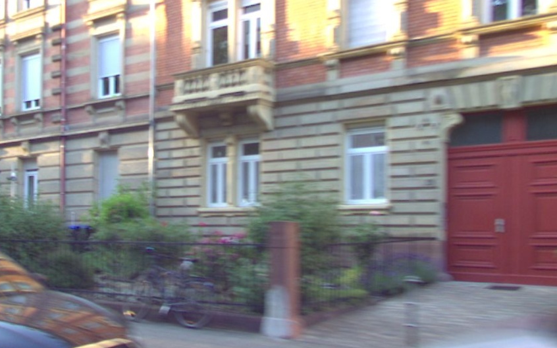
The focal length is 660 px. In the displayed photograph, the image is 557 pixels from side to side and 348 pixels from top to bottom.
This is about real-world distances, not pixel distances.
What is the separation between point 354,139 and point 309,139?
1.10 meters

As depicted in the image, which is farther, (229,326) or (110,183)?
(110,183)

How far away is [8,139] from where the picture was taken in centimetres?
2200

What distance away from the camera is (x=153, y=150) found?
742 inches

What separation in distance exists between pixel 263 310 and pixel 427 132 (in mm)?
7470

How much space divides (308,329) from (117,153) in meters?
12.2

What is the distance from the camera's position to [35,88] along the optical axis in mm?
21775

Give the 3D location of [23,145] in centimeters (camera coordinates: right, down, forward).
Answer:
(-861, -100, 2133)

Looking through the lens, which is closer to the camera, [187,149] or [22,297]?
[22,297]

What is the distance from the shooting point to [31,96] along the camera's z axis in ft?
71.4

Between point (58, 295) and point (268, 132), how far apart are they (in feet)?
39.3

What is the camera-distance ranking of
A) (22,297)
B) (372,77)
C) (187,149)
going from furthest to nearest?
(187,149) → (372,77) → (22,297)

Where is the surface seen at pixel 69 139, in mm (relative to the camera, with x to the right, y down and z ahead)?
(-6739, -1131, 20647)

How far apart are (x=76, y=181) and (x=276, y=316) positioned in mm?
13248

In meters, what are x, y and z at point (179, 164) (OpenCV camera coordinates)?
(-2.76, -0.29, 18.36)

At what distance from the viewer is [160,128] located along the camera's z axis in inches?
737

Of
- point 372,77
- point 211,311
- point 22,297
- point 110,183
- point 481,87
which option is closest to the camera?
point 22,297

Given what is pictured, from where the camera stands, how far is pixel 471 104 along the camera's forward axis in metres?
14.9

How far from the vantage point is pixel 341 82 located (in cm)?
1627

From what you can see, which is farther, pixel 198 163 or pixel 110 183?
pixel 110 183

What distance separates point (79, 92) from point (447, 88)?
36.6ft

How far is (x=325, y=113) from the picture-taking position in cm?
1642

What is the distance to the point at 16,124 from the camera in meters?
21.8
